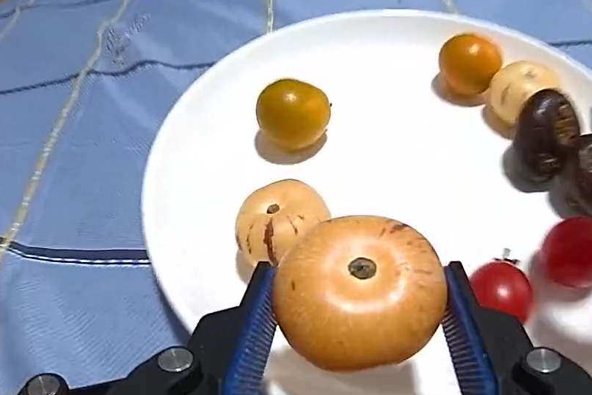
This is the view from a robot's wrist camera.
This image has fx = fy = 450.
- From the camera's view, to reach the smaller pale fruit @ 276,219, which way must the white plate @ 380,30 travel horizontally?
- Left.
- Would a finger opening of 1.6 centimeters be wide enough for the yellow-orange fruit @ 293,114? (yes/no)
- No.
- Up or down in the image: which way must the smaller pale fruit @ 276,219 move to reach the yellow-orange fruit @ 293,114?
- Up.
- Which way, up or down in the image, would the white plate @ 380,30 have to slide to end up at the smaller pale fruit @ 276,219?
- Down.
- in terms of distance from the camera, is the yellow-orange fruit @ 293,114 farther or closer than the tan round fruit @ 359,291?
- Farther.
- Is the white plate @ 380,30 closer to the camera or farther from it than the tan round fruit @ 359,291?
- Farther.
